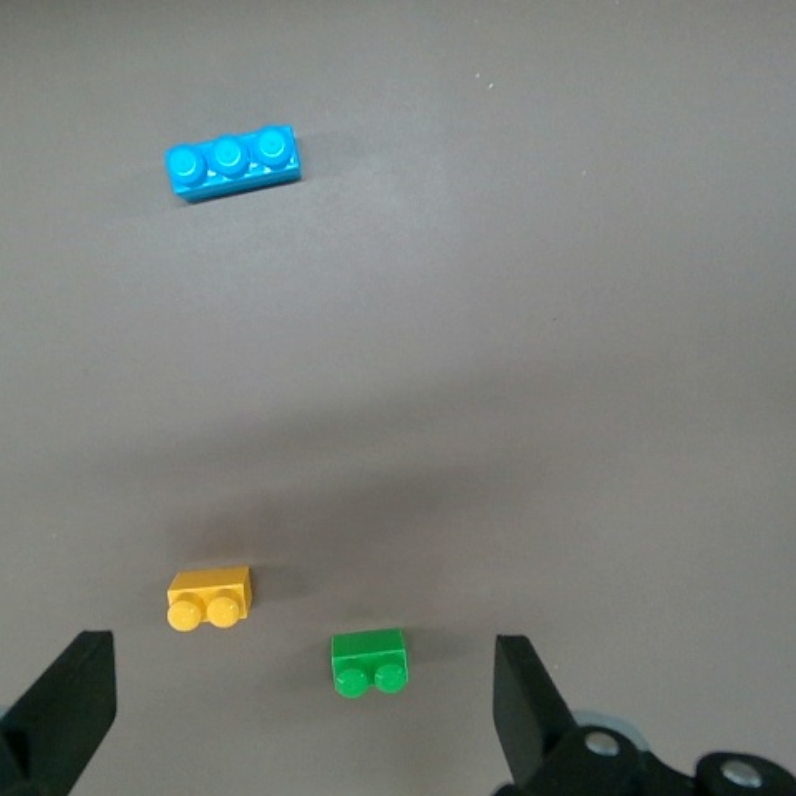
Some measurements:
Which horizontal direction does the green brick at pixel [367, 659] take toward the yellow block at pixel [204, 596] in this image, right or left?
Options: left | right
left
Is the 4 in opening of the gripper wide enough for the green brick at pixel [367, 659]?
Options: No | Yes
Yes
